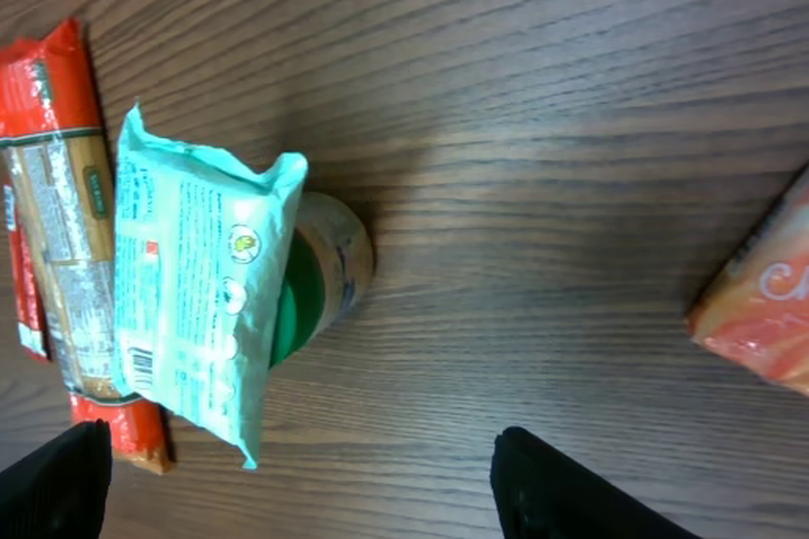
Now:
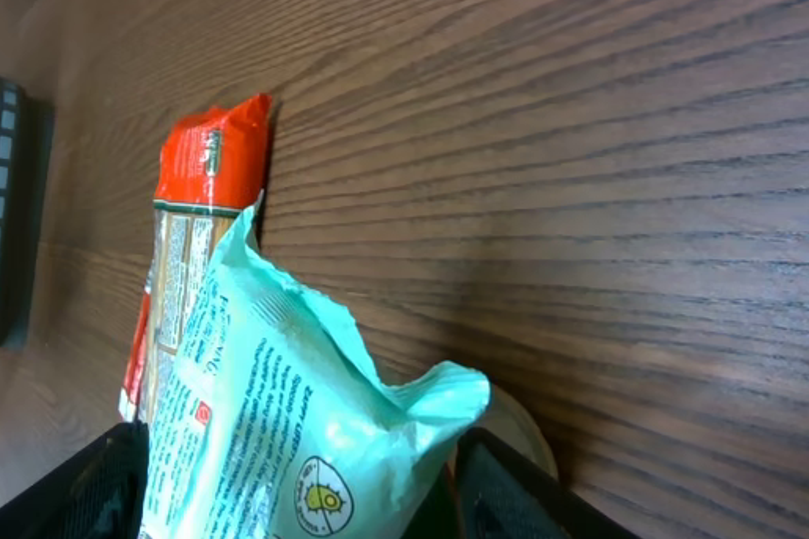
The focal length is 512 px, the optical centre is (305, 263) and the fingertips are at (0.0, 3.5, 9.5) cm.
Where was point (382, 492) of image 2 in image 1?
[271, 228]
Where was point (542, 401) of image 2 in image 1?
[349, 192]
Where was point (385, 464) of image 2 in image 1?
[269, 213]
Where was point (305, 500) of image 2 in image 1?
[235, 249]
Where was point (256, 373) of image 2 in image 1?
[183, 202]
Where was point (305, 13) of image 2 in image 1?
out of view
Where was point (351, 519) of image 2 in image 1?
[260, 247]
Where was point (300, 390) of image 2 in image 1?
[214, 197]
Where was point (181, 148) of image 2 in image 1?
[8, 85]
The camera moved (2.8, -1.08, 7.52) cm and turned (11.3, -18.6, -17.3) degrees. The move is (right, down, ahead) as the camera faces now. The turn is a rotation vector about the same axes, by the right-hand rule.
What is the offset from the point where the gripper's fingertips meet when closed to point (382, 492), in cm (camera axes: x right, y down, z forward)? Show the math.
Same point in image 1: (271, 228)
Lens distortion: small
Corrected for the turn = (271, 228) rotated by (-11.3, 18.6, 17.3) degrees = (435, 346)
Disparity in y = 346 - 492 = -146 px
Pixels from centre = 346 - 263 = 83 px
Depth = (focal length * move down - pixels from centre * move ahead) / disparity = (512 * (-1.08) - 83 * 7.52) / (-146) = (-552.96 - 624.16) / (-146) = -1177.12 / (-146) = 8.1 cm
Right of the camera = (x - centre x) * depth / focal length = (382 - 305) * 8.1 / 512 = 1.2 cm
Down from the camera = (y - centre y) * depth / focal length = (492 - 263) * 8.1 / 512 = 3.6 cm
From the fingertips = (right, down, depth) - fingertips = (1.2, 3.6, 8.1) - (0.0, 3.5, 9.5) = (1.2, 0.1, -1.4) cm
If I closed now, would that point be between the fingertips? yes
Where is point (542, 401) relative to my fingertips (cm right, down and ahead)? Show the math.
Same point in image 1: (349, 192)
Lens distortion: small
Corrected for the turn = (349, 192) rotated by (-11.3, 18.6, 17.3) degrees = (531, 335)
Disparity in y = 335 - 401 = -66 px
Pixels from centre = 335 - 263 = 72 px
Depth = (focal length * move down - pixels from centre * move ahead) / disparity = (512 * (-1.08) - 72 * 7.52) / (-66) = (-552.96 - 541.44) / (-66) = -1094.4 / (-66) = 16.6 cm
Right of the camera = (x - centre x) * depth / focal length = (542 - 305) * 16.6 / 512 = 7.7 cm
Down from the camera = (y - centre y) * depth / focal length = (401 - 263) * 16.6 / 512 = 4.5 cm
From the fingertips = (right, down, depth) - fingertips = (7.7, 4.5, 16.6) - (0.0, 3.5, 9.5) = (7.7, 1.0, 7.1) cm
If I closed now, would that point be between the fingertips? no
